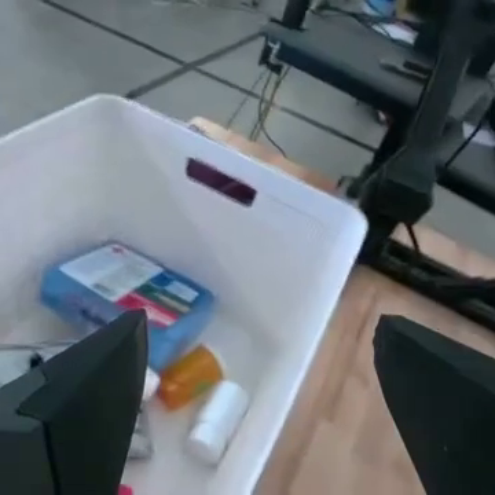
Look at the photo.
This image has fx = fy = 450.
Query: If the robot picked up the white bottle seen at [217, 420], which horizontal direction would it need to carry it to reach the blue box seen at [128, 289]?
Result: left
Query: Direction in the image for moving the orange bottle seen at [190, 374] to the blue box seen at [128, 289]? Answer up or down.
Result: up
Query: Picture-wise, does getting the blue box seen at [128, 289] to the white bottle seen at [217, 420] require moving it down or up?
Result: down
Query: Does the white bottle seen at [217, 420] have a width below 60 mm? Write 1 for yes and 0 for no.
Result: 1
